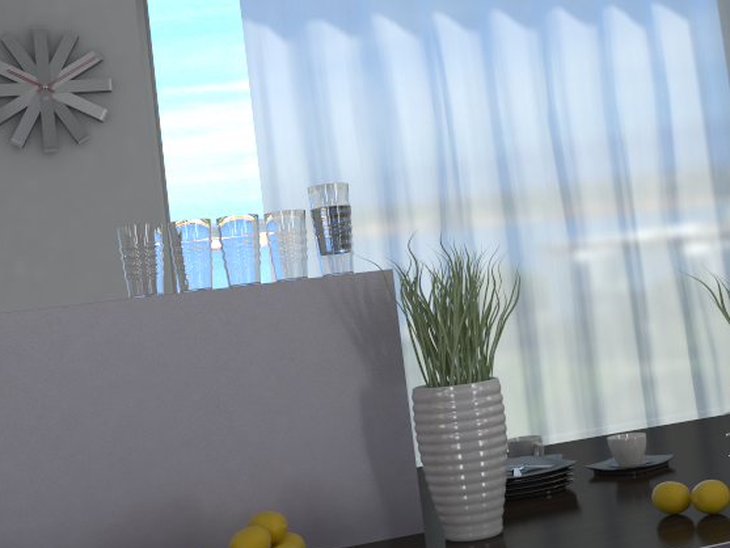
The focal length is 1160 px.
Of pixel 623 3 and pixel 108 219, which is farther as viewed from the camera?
pixel 623 3

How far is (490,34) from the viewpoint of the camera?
5.26 metres

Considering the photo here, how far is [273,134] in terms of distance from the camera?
5.00 m

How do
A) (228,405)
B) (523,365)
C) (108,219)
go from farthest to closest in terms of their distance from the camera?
(523,365) → (108,219) → (228,405)

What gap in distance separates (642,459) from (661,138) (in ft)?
10.7

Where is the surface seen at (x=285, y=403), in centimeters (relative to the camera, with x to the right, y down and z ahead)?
(-13, 21, 194)

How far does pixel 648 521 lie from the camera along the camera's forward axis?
1.81 metres

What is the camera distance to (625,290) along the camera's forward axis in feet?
17.3

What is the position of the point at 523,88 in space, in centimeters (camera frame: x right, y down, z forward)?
(72, -85, 525)

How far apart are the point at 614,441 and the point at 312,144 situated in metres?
2.91

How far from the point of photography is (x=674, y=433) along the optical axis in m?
2.79

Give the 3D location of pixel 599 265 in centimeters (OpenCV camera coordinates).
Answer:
(108, -4, 530)

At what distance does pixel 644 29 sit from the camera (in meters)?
5.37

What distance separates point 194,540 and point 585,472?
0.87 meters

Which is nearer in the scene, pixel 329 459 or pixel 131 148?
pixel 329 459

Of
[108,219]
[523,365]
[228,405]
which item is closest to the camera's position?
[228,405]

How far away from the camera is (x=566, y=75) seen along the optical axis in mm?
5343

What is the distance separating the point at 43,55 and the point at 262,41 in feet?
2.98

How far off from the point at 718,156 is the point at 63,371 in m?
4.26

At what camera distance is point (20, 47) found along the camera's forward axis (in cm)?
463

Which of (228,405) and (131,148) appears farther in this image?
(131,148)

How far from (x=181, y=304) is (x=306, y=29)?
3326mm

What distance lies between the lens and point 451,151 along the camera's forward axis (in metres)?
5.16
